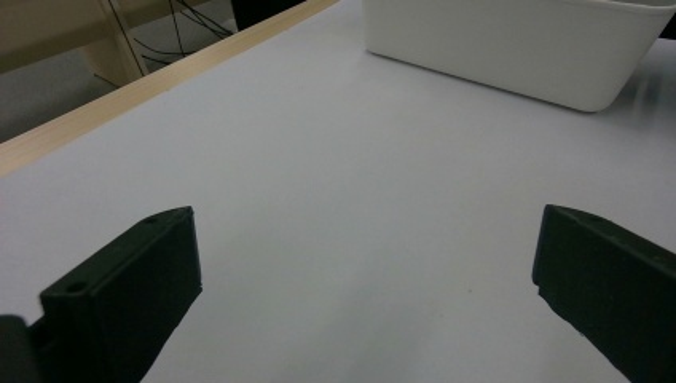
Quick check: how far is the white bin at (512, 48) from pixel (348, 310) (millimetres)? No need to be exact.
285 mm
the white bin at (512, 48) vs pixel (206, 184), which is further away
the white bin at (512, 48)
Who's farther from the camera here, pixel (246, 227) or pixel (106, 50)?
pixel (106, 50)
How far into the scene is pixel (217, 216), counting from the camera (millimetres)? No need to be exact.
250 mm
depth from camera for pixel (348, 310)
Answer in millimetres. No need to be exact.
198 mm
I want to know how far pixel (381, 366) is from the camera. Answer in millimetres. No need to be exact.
176 mm
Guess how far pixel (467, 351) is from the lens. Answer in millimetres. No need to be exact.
180 mm
